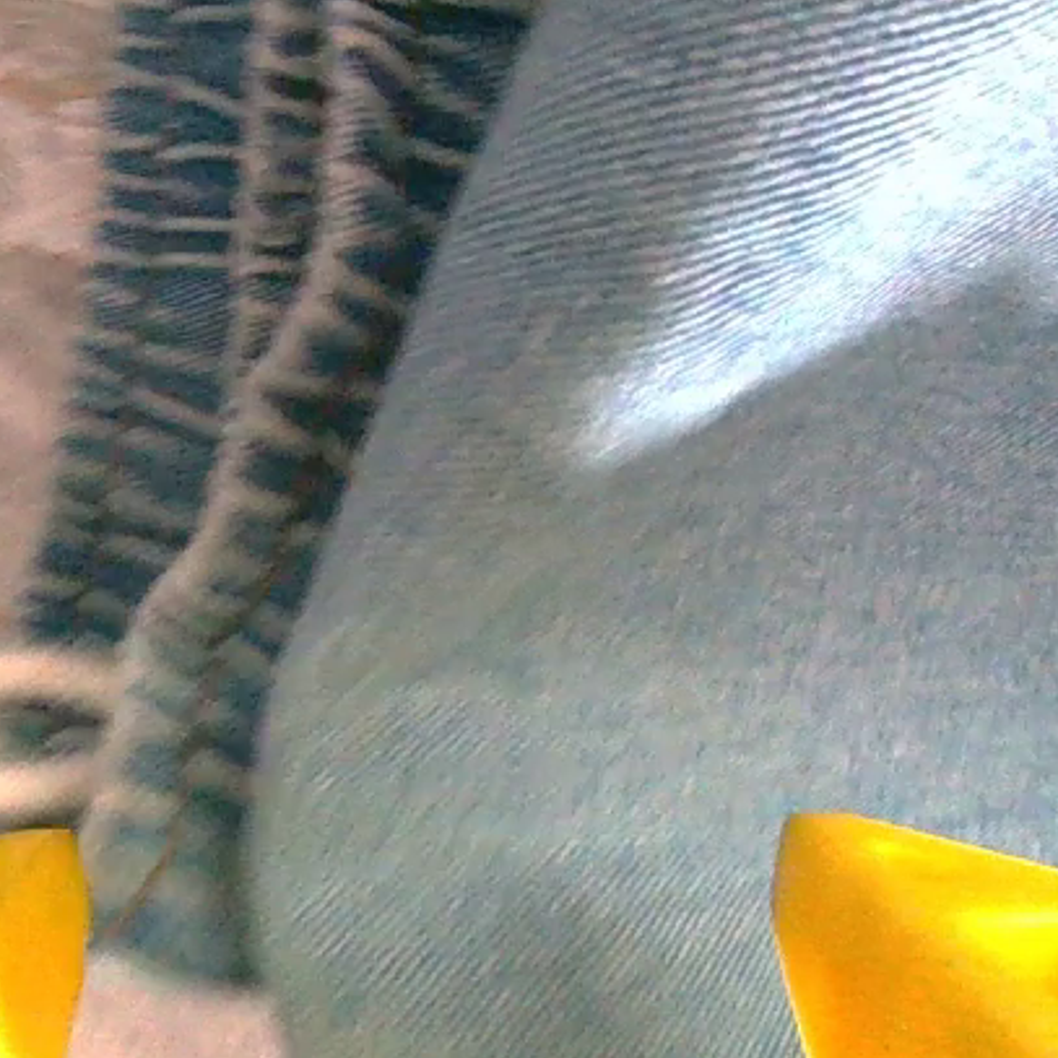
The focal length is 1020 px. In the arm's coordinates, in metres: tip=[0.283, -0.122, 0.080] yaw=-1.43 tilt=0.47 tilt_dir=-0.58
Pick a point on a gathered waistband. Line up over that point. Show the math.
Gathered waistband: pixel (217, 388)
Going straight down, the gripper lands at: (338, 759)
Gap right in the picture ≈ -0.010 m
Gap up in the picture ≈ 0.045 m
Picture right, in the arm's axes = (cos(yaw), sin(yaw)) = (cos(-1.43), sin(-1.43)) = (0.140, -0.990)
Picture up, in the arm's axes = (-sin(yaw), cos(yaw)) = (0.990, 0.140)
Move = gap right × picture right + gap up × picture up = -0.010 × (0.140, -0.990) + 0.045 × (0.990, 0.140) = (0.043, 0.016) m
Goal = tip + move = (0.283, -0.122) + (0.043, 0.016) = (0.326, -0.106) m
Length of the move = √(0.043² + 0.016²) = 0.046 m
Lined up before moving (within 0.02 m)? 0.046 ≥ 0.02, so no
